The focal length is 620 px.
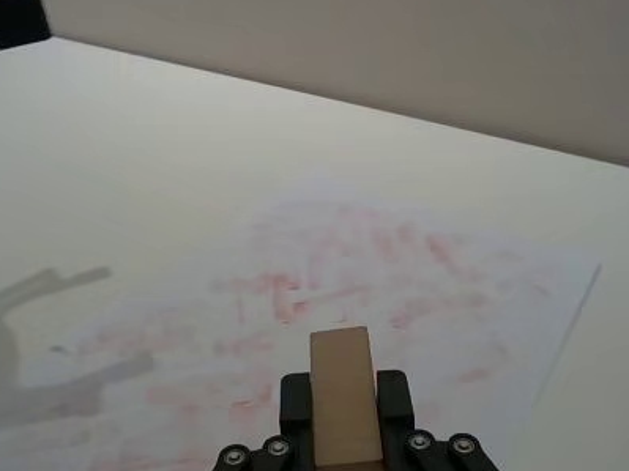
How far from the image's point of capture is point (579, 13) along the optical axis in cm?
44.3

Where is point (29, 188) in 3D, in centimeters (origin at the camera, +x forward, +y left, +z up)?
(43.2, 19.7, 3.3)

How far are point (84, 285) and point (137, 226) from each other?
62 millimetres

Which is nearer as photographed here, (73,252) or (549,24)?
(73,252)

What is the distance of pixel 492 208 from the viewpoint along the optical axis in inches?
15.95

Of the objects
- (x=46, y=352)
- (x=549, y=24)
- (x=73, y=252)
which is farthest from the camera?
(x=549, y=24)

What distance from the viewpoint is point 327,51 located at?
1.853ft

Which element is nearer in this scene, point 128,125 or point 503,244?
point 503,244

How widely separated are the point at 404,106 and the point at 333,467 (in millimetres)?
443

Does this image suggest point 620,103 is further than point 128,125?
No

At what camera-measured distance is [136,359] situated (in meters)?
0.294

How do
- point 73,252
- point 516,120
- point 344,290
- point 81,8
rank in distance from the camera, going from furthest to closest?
point 81,8 > point 516,120 > point 73,252 > point 344,290

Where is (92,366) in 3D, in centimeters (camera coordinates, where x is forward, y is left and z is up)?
(29.2, 10.4, -6.1)

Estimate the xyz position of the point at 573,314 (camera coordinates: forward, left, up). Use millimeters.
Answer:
(318, -135, -41)

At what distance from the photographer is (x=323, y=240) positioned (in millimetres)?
377

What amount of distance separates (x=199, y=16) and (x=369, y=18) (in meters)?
0.190

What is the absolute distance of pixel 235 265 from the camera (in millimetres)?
356

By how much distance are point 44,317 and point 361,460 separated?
229 millimetres

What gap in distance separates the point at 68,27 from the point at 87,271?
1.583ft

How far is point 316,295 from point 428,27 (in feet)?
0.924

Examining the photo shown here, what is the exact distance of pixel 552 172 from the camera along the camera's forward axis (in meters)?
0.447

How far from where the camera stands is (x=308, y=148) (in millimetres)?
483

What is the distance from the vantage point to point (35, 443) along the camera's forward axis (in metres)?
0.256
